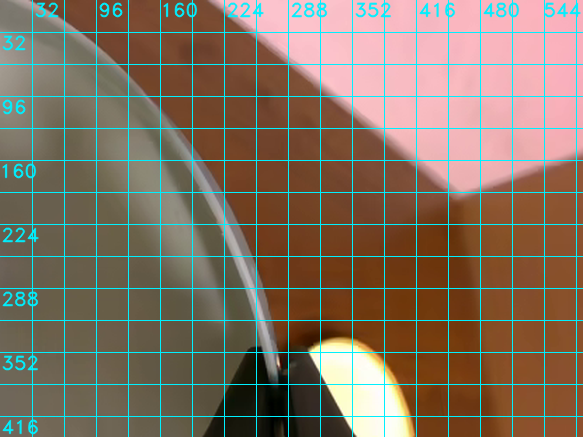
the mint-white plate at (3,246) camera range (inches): 4.8
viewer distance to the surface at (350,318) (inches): 19.3
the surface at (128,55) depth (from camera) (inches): 15.0
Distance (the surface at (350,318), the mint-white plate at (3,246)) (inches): 16.0
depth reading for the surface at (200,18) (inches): 18.6
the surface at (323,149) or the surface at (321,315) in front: surface at (321,315)
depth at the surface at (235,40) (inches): 20.0
